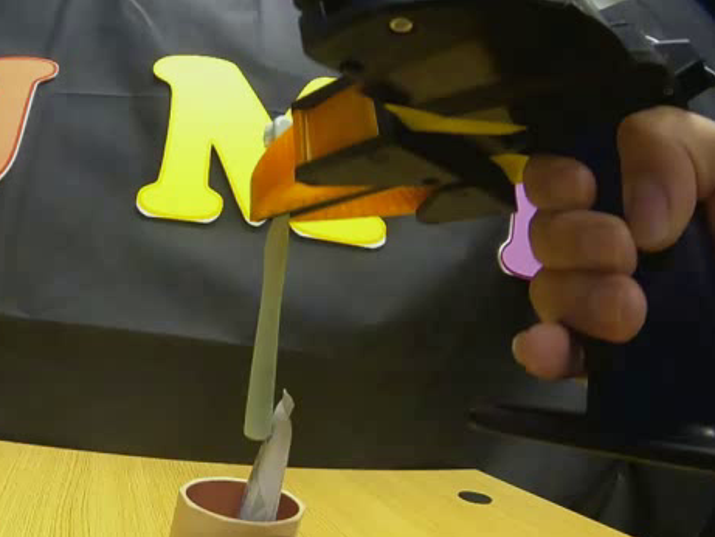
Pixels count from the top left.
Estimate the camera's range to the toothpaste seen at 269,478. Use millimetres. 234 mm
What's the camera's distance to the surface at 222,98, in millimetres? 678 mm
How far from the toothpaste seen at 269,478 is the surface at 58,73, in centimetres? 67.4 cm
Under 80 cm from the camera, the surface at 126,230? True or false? true
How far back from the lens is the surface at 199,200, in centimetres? 63.7 cm
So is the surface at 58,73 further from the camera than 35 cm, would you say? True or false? true
